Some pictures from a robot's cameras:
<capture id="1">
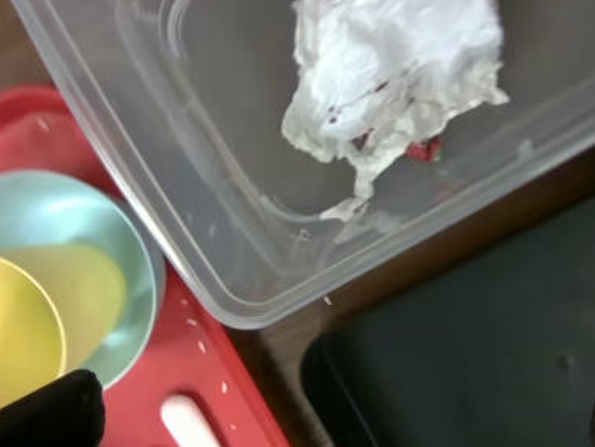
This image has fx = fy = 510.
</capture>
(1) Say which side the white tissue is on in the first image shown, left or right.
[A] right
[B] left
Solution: [A] right
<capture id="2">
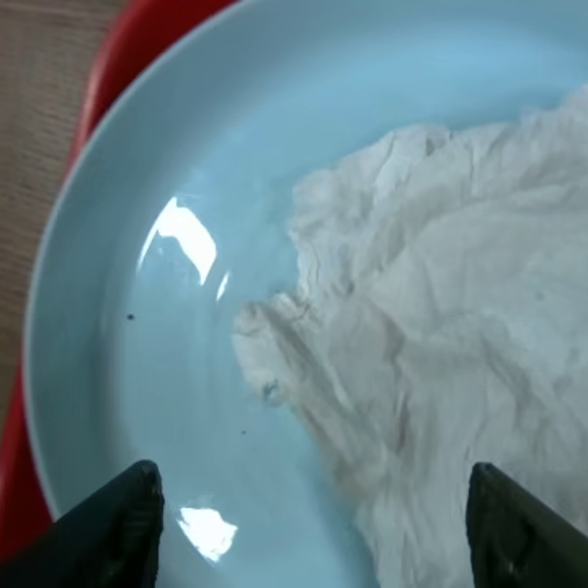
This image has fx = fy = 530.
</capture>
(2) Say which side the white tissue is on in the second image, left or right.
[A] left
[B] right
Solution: [B] right
